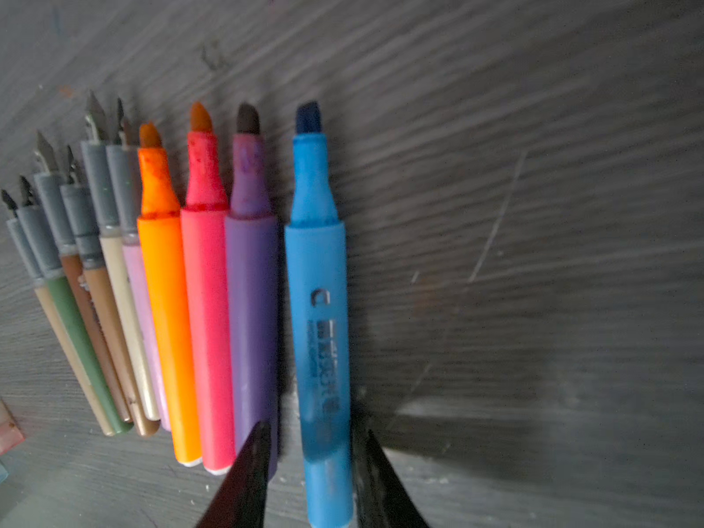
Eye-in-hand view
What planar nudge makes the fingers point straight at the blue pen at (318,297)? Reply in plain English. 0.2cm right and 4.6cm up.
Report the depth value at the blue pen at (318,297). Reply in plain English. It's 7.8cm away.
